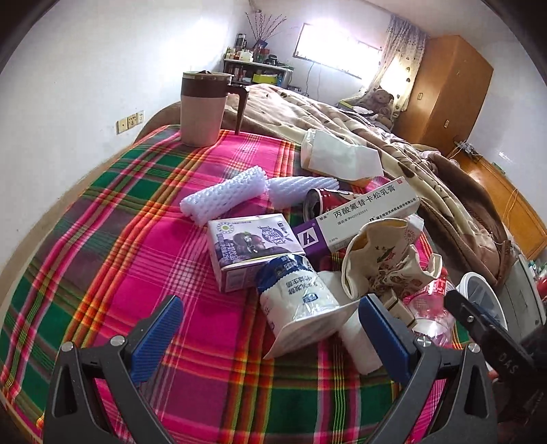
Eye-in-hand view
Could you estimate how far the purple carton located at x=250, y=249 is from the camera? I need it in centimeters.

I'd estimate 16.1 centimeters.

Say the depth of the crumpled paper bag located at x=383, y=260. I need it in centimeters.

Somewhere near 19.0 centimeters.

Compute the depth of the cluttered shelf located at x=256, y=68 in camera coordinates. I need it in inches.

That's 72.1 inches.

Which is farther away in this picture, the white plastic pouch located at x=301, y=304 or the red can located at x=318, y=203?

It would be the red can.

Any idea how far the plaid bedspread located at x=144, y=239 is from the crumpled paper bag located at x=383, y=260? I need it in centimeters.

Just about 24.0 centimeters.

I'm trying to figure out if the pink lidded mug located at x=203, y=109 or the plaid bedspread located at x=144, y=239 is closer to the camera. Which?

The nearer one is the plaid bedspread.

